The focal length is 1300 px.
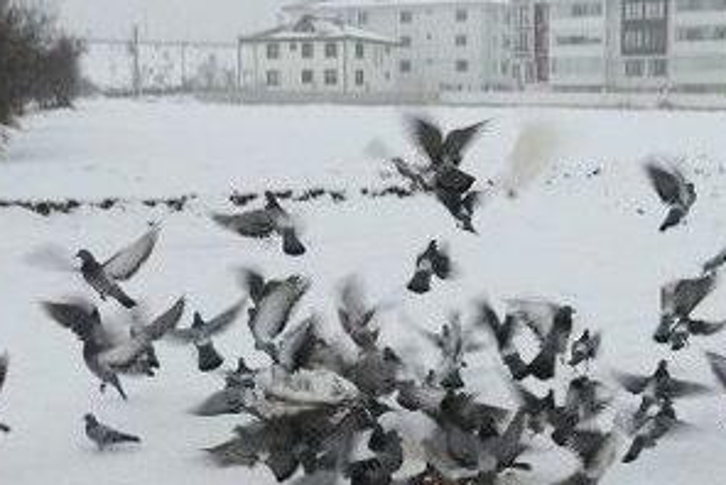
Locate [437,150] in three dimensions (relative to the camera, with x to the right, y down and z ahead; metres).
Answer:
(0.26, -0.32, 4.54)

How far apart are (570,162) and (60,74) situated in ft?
88.5

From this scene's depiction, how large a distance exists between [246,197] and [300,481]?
31.6 ft

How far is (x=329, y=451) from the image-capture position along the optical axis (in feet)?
13.3

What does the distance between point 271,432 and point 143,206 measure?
9.58 m

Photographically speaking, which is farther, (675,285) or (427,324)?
(427,324)

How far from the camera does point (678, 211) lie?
5.09 metres

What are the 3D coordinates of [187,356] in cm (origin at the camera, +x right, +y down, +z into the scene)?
(-90, 59, 677)

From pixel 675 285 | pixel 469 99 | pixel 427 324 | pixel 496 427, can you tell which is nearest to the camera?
pixel 496 427

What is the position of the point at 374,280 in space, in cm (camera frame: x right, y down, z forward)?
(8, 28, 944)

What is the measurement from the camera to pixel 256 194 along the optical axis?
45.5 ft

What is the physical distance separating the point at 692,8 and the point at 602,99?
29.7 metres

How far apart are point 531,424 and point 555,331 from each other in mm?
445

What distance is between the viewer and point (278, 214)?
509 cm

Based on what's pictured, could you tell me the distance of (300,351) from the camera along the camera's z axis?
434 centimetres

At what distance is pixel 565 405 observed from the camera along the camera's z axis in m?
4.34

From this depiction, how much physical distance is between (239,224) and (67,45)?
42.7m

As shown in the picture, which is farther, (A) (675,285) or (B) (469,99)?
(B) (469,99)

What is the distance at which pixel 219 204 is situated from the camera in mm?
13562

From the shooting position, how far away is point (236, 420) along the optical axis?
18.0 ft

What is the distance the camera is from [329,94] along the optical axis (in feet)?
196

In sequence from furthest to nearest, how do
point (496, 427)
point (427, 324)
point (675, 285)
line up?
point (427, 324) → point (675, 285) → point (496, 427)

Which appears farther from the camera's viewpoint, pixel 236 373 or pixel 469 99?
pixel 469 99
